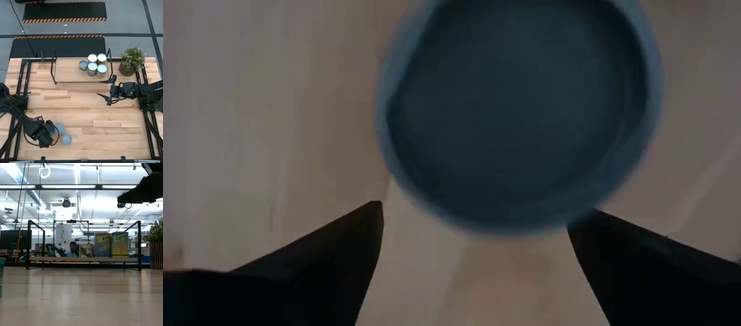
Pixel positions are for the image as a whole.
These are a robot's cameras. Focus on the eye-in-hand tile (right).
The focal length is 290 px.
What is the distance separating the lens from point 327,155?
0.139 metres

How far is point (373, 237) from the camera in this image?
3.69 inches

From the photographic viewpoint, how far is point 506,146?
79mm

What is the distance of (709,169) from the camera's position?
0.473ft

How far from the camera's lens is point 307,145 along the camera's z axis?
0.452 feet

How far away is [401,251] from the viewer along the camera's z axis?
6.30 inches

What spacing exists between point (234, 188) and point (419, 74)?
0.411 feet

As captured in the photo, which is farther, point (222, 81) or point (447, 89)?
point (222, 81)

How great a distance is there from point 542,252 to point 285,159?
0.141 meters

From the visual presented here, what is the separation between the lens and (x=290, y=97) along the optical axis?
13.0cm

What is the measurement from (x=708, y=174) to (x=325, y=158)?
0.190 metres

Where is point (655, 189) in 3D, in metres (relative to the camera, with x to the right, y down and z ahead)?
(0.103, 0.012, 0.148)

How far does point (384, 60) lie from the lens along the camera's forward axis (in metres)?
0.125

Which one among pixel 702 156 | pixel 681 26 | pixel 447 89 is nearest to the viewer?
pixel 447 89

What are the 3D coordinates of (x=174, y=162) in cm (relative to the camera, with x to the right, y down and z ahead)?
(-13.4, -0.2, 13.9)

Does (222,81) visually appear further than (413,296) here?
No

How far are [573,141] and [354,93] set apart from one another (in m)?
0.096
